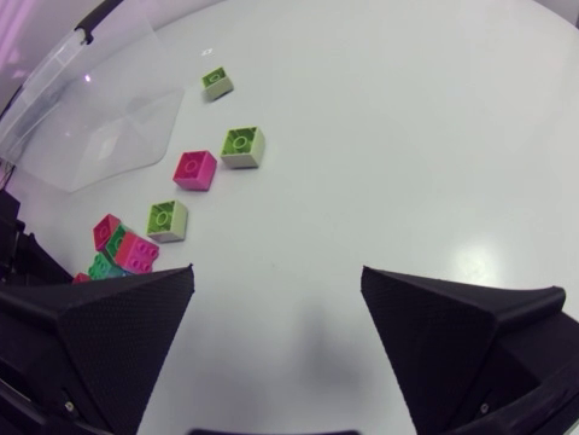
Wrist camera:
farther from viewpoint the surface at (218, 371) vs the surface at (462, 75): the surface at (462, 75)
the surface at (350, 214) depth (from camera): 0.20m
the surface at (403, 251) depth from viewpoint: 0.18m
